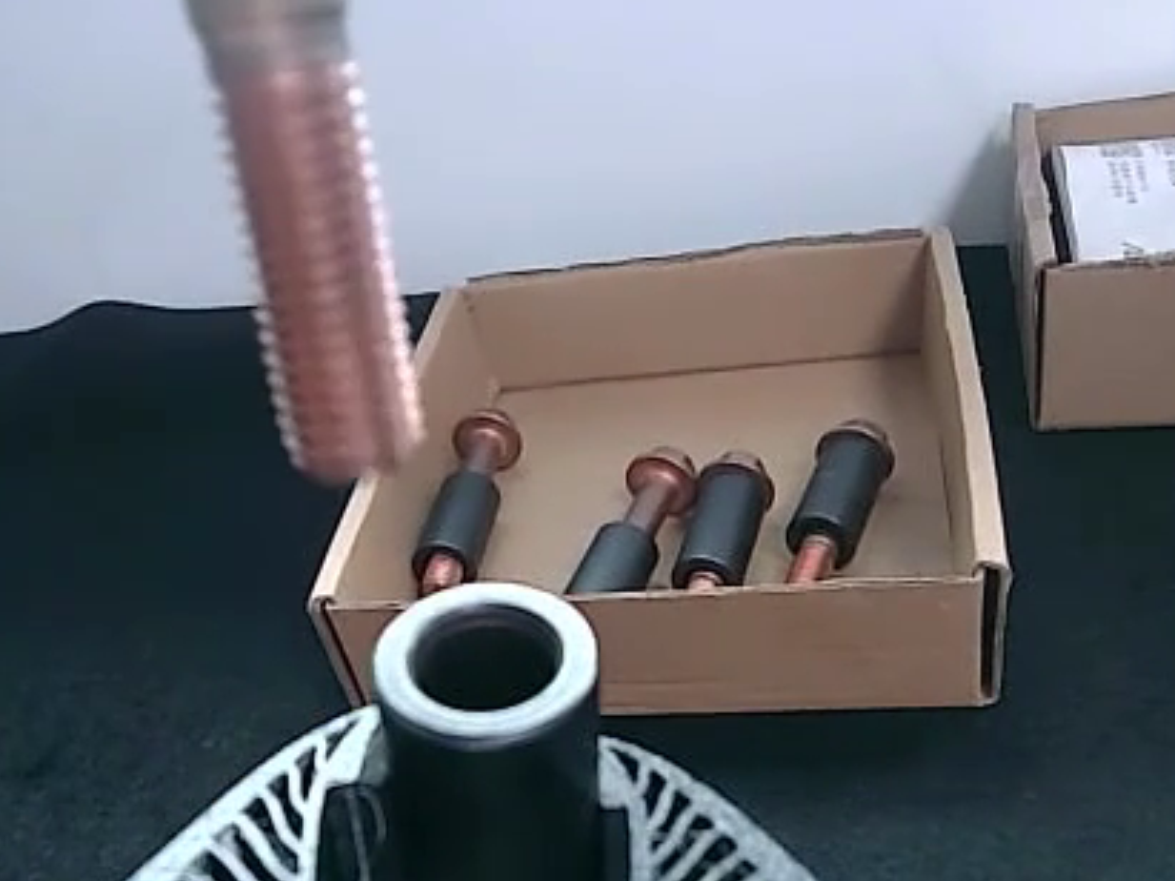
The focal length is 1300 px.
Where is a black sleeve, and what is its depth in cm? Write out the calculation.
Pixel: (490, 856)
Endpoints: (387, 793), (598, 786)
Size in the image = sqrt((598 - 387)^2 + (793 - 786)^2) = 211 px
Actual size ≈ 2.0 cm
Distance from the camera = focal length * actual size / size in the image = 1300 * 2.0 / 211 = 12.3 cm
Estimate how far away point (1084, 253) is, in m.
0.365
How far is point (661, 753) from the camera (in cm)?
30.3
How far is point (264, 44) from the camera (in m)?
0.073
